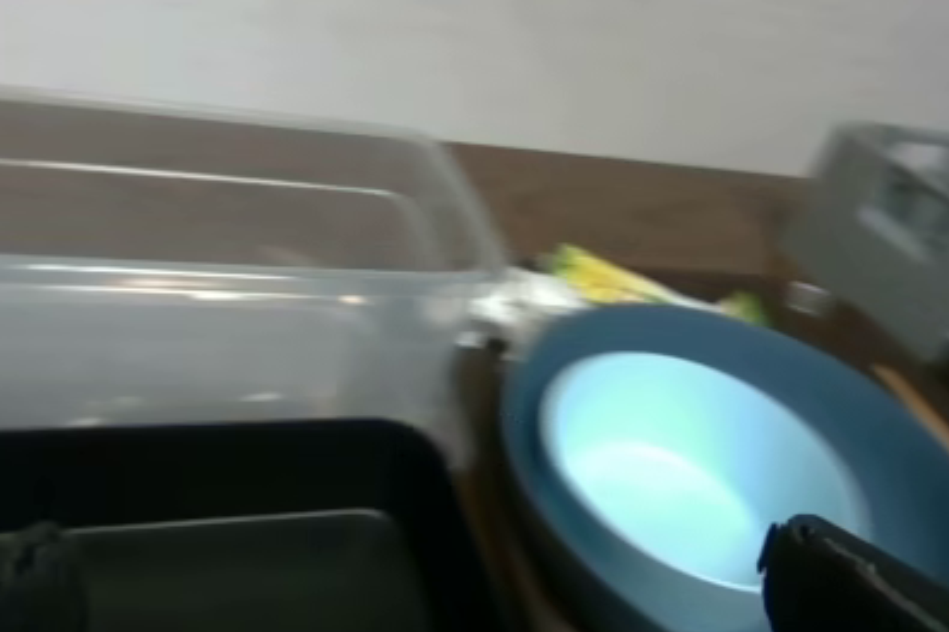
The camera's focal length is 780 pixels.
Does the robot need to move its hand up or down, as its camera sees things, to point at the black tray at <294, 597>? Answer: Down
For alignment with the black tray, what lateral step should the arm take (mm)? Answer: 43 millimeters left
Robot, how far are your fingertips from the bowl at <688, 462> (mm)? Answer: Around 279 millimeters
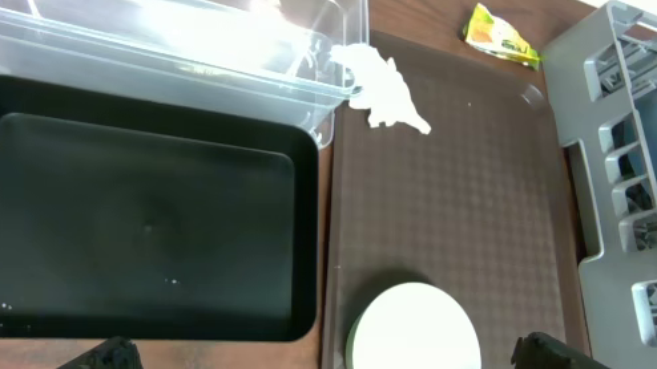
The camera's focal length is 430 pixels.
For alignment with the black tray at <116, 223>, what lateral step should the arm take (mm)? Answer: 169 millimeters left
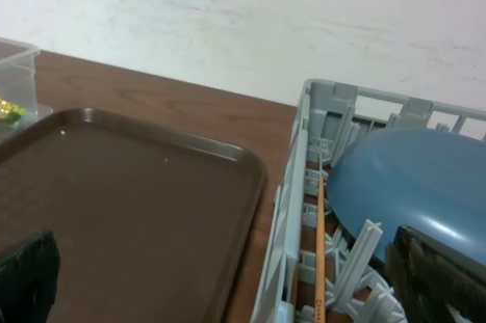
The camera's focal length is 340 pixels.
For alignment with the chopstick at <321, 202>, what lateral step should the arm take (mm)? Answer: 101 millimeters right
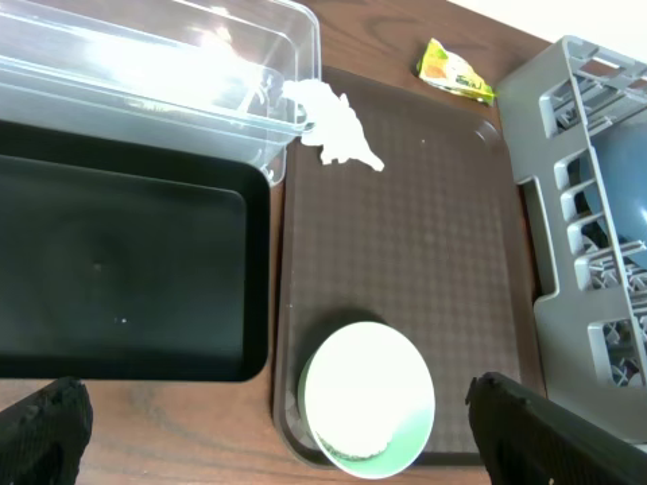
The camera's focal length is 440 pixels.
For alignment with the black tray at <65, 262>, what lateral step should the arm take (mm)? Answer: 169 millimeters left
